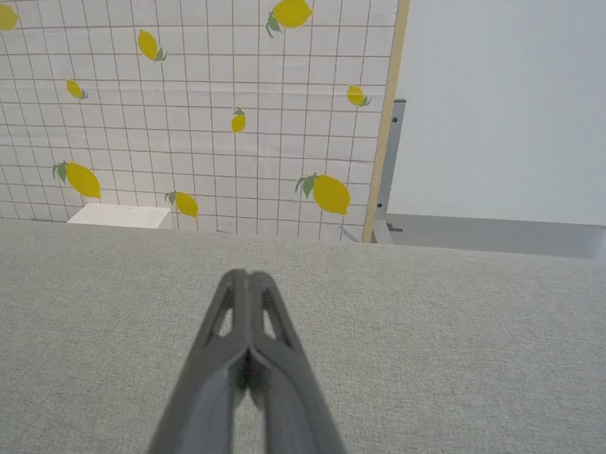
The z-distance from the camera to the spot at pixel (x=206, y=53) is 33.0 in.
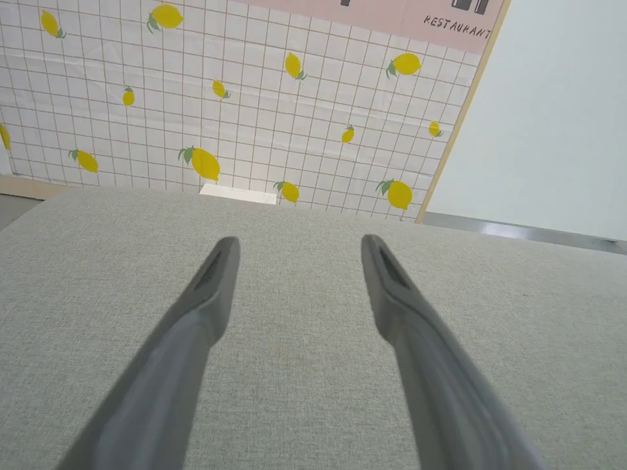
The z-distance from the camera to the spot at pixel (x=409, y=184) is 39.5 in.
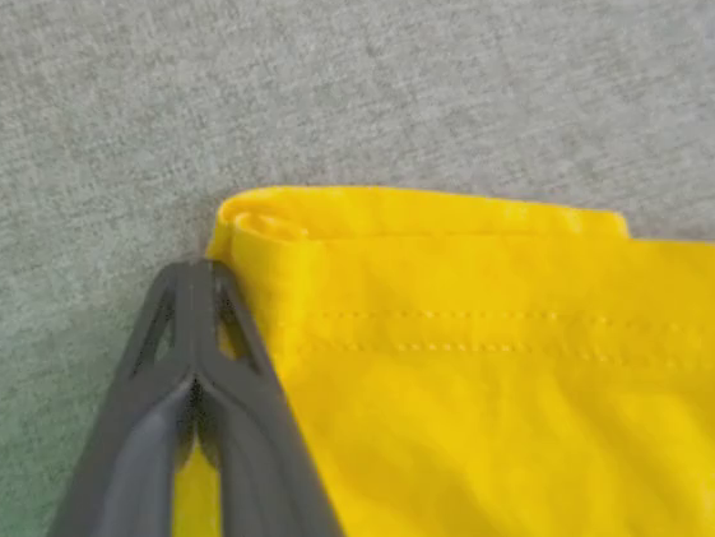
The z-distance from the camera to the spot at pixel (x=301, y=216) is 4.4 in.
